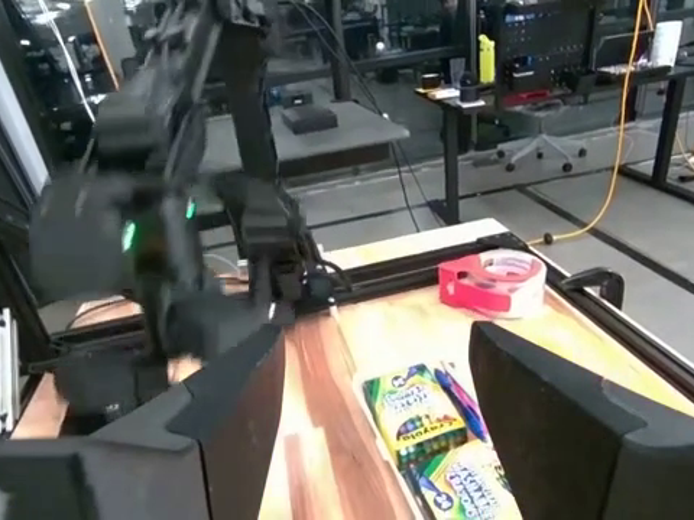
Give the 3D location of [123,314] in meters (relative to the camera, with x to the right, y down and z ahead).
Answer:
(-0.352, 0.085, 0.728)

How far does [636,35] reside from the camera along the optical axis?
7.640 feet

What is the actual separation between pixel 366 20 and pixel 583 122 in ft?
6.255

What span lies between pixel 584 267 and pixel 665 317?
0.452 meters

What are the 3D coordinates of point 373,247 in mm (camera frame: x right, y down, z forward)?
(47, -22, 845)

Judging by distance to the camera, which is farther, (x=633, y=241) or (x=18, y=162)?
(x=18, y=162)

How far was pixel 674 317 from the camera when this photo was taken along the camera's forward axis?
1.837m

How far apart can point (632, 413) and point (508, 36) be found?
2.344 meters

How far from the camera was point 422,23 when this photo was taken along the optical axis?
3.468m

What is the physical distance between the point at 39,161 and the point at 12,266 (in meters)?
3.082

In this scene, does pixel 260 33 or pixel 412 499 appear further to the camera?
pixel 260 33

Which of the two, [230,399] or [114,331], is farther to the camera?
[114,331]

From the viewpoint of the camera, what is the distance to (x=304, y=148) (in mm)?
1029

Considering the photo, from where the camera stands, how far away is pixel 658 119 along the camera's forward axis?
3.773m

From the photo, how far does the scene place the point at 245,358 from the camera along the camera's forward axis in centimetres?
8.3

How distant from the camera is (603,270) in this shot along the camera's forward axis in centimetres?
63.6

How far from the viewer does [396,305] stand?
0.686m

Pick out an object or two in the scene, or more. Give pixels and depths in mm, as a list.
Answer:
- crayon boxes (424, 435): 437 mm
